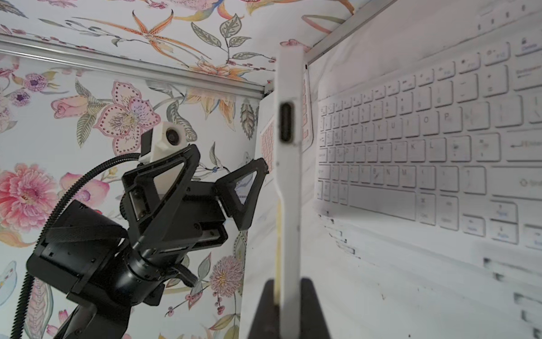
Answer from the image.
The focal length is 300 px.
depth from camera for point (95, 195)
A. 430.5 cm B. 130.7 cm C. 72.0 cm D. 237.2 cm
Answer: C.
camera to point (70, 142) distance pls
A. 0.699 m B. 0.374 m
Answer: A.
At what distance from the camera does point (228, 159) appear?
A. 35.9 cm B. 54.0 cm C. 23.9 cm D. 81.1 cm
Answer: D.
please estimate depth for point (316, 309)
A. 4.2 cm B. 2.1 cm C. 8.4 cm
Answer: C.
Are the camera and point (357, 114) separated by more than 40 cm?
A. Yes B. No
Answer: B.
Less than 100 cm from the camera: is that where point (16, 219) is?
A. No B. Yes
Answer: B.
